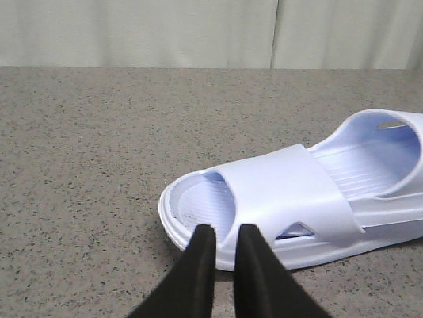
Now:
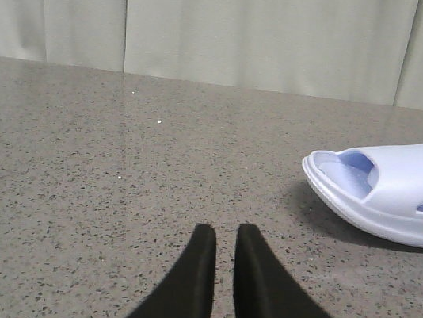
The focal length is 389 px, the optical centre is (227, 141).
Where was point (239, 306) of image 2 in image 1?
on the gripper
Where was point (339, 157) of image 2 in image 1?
[204, 176]
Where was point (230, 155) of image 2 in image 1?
[88, 181]
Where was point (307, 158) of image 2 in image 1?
[164, 197]
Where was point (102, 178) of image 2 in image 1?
out of view
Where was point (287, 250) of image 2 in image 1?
hidden
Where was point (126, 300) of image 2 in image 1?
out of view
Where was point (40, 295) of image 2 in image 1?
out of view
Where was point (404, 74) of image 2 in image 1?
[277, 35]
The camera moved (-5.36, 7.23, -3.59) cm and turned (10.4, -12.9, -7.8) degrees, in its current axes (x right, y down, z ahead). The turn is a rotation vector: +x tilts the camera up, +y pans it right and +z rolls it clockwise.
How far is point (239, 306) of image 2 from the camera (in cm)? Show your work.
In image 1: it moves with the camera, so can't triangulate
Depth by eye ≈ 9.9 cm
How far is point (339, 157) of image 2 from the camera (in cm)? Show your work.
In image 1: (204, 176)
Lens distortion: small
With the camera's turn undone = (204, 176) rotated by (-10.4, 12.9, 7.8) degrees = (283, 253)
Shift in y = 253 − 157 = 96 px
Pixels from centre = 253 − 141 = 112 px
Depth = (focal length × move down − pixels from centre × move ahead) / shift = (389 × 7.23 − 112 × (-3.59)) / 96 = (2812.47 − (-402.08)) / 96 = 3214.55 / 96 = 33.5 cm
